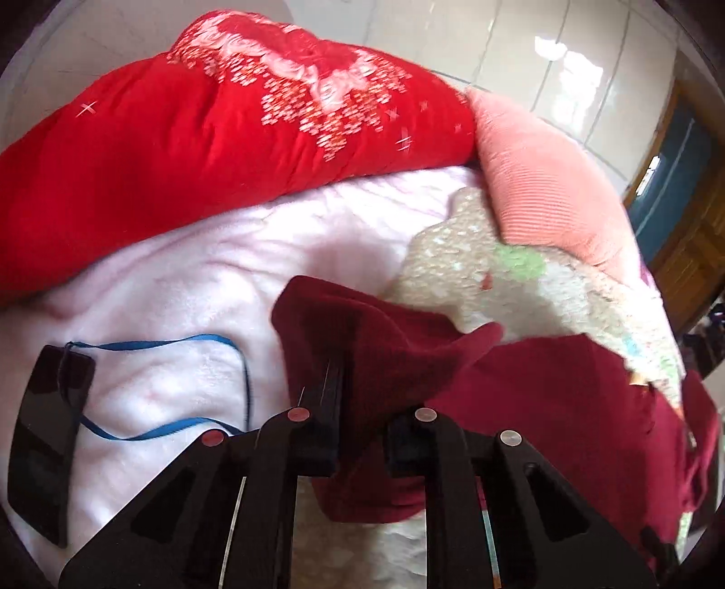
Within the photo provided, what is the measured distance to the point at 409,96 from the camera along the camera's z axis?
1.055 feet

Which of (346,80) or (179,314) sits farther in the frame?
(346,80)

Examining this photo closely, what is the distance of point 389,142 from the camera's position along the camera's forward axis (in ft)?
1.047

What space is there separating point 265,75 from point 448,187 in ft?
1.141

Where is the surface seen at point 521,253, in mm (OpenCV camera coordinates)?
(228, -60, 341)

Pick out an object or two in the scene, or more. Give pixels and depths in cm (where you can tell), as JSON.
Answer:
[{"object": "phone", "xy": [45, 435]}, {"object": "blue cord", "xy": [172, 428]}, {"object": "pale pink blanket", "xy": [181, 290], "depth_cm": 20.3}, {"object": "quilt", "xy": [512, 290], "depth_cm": 29.2}]

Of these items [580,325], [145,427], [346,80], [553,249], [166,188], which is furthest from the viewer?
[553,249]

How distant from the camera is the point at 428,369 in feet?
0.335

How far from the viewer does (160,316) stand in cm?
18.3

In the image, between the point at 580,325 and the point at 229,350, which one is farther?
the point at 580,325

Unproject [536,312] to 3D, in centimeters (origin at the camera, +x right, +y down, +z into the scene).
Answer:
(20.6, 1.9, 27.6)

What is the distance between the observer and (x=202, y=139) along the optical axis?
0.556 ft

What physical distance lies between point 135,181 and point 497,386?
0.308 meters

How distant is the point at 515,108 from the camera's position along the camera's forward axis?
41.1 cm

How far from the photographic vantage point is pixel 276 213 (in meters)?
0.294

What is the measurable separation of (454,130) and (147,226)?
1.603 feet

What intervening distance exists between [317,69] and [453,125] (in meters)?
0.290

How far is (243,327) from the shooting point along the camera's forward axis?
0.197 metres
